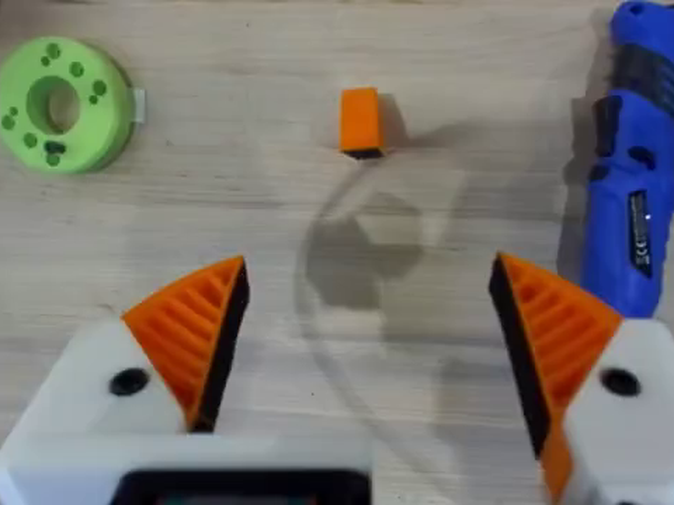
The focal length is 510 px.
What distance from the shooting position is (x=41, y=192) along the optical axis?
376 millimetres

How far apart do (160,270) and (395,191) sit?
0.175 metres

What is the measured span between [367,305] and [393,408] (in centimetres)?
7.8

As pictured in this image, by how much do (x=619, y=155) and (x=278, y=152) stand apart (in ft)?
0.700

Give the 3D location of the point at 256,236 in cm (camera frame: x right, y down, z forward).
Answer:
(-5.6, -1.1, 36.1)

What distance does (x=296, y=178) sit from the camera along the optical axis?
1.155 feet

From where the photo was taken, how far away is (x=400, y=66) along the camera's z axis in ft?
1.095

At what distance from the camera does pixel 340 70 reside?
0.339 m

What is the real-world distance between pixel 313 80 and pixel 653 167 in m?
0.215

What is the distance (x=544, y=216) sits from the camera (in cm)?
33.5

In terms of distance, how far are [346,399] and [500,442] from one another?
0.113 m

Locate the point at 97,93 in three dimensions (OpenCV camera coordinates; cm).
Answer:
(-15.7, -10.5, 34.3)

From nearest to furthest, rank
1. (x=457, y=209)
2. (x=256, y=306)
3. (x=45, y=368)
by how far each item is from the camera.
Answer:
(x=457, y=209), (x=256, y=306), (x=45, y=368)

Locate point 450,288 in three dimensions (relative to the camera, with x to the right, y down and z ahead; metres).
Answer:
(0.078, 0.025, 0.350)

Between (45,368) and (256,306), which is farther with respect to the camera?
(45,368)

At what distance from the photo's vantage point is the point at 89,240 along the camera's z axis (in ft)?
1.235

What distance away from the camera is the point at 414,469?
37.1 centimetres

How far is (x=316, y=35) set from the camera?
338 millimetres

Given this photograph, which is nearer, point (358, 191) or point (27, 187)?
point (358, 191)

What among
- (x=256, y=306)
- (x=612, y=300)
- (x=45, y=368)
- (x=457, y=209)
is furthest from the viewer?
(x=45, y=368)

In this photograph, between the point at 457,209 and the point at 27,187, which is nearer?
the point at 457,209

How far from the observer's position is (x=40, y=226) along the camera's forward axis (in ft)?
1.245
